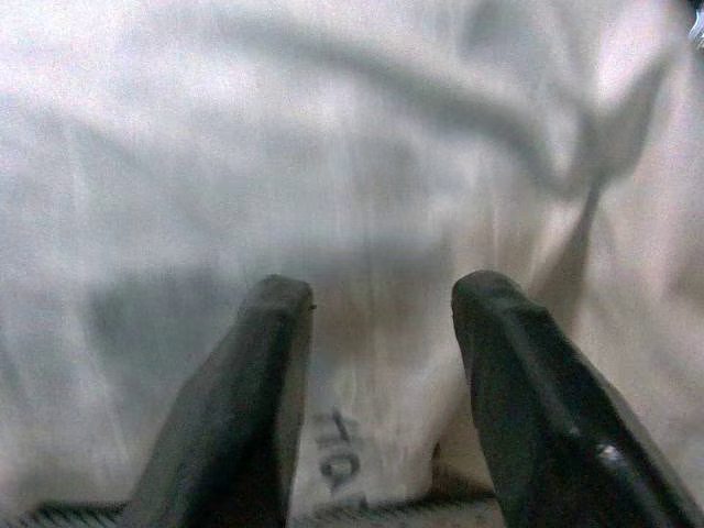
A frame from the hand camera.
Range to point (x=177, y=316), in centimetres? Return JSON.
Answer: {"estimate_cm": 13}
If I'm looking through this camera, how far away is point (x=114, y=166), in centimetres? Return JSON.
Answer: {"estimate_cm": 12}
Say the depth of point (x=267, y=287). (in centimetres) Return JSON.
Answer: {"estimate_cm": 12}
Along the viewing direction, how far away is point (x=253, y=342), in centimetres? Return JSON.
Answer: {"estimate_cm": 7}
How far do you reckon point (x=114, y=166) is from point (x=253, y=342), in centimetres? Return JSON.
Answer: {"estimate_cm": 8}
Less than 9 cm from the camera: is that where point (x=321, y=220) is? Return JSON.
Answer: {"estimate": false}
